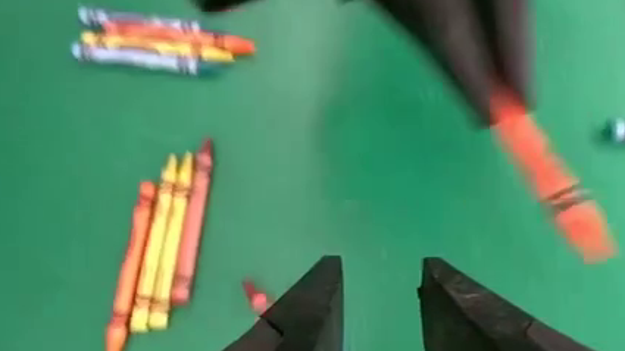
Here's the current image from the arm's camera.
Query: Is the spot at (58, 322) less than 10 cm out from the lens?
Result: No
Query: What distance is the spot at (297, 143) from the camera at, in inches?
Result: About 10.7 in
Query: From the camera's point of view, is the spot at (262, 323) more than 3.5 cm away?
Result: Yes
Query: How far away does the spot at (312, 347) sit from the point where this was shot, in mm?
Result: About 64 mm
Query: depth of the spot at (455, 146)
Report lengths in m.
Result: About 0.263 m
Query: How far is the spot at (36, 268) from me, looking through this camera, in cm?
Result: About 25.1 cm
